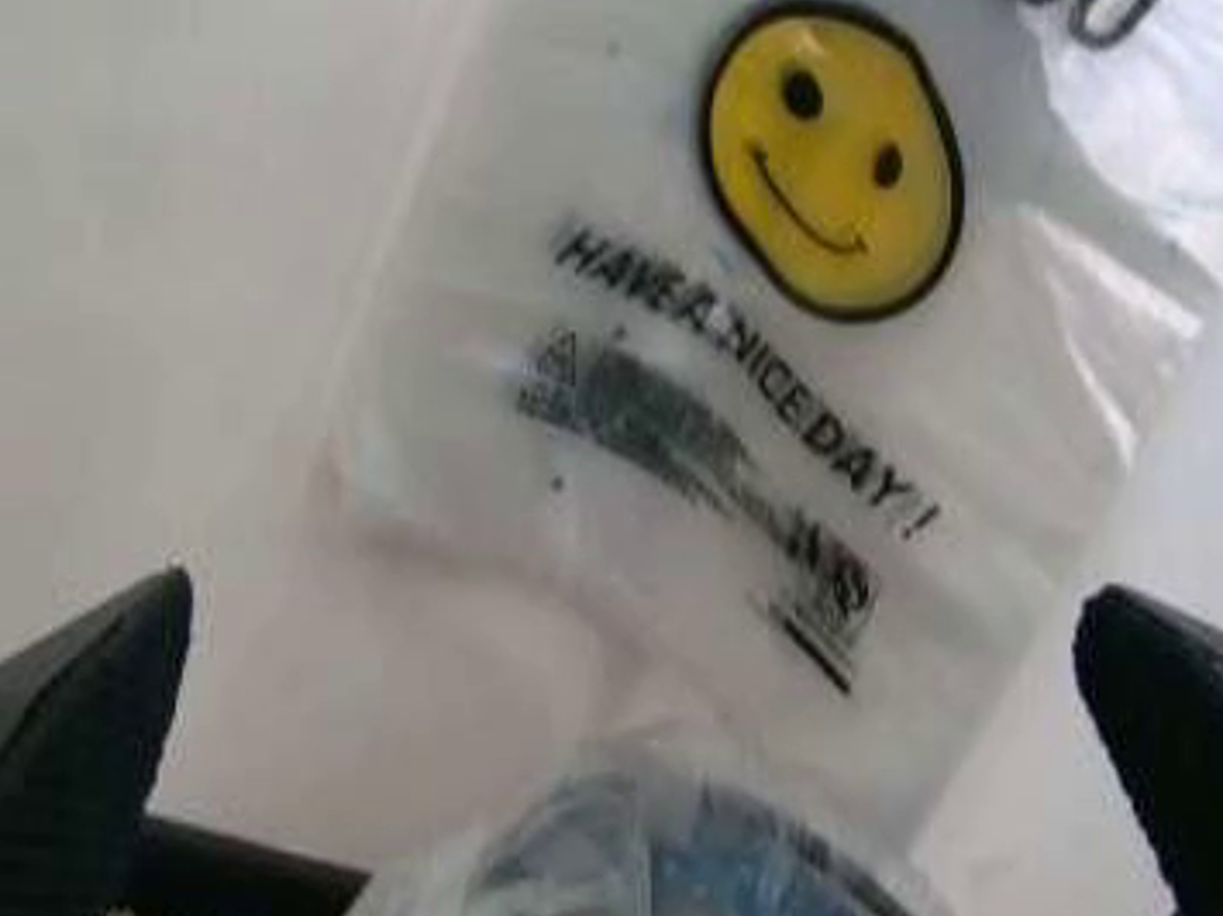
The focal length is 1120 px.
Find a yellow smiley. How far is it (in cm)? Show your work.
Pixel: (828, 136)
Endpoints: (720, 207), (941, 110)
Size in the image = √((941 - 720)² + (207 - 110)²) = 241 px
True size ≈ 9.4 cm
Distance = focal length · true size / size in the image = 1120 · 9.4 / 241 = 43.7 cm
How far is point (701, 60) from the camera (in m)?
0.448
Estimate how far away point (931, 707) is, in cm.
46.3
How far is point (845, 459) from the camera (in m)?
0.465
